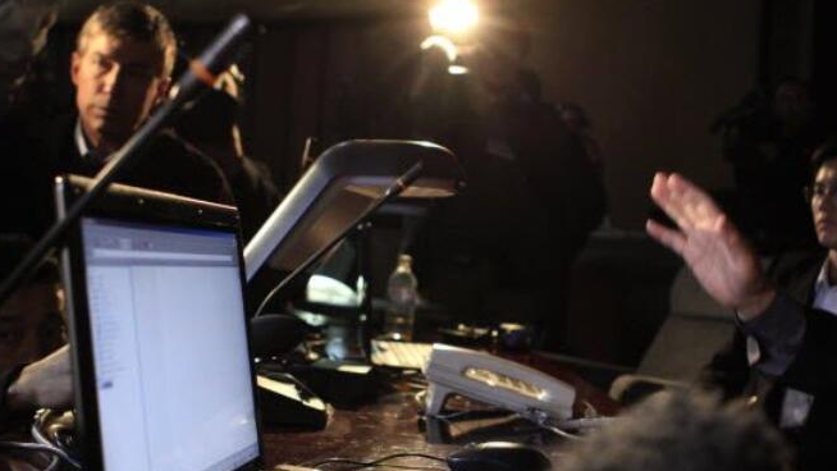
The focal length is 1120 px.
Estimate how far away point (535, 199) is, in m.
3.514
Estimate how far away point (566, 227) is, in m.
3.598
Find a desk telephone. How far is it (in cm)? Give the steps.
Location: (494, 383)
Opposite edges: (424, 369), (575, 399)
Size in the image = √((575 − 424)² + (399 − 369)²) = 154 px
Real size ≈ 20.9 cm
Depth = focal length × real size ÷ size in the image = 1120 × 20.9 ÷ 154 = 152.0 cm
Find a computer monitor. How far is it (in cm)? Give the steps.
Location: (346, 197)
Opposite edges: (243, 252), (443, 146)
Size in the image = √((443 − 243)² + (252 − 146)²) = 226 px
Real size ≈ 30.2 cm
Depth = focal length × real size ÷ size in the image = 1120 × 30.2 ÷ 226 = 149.7 cm
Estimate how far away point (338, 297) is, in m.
2.437
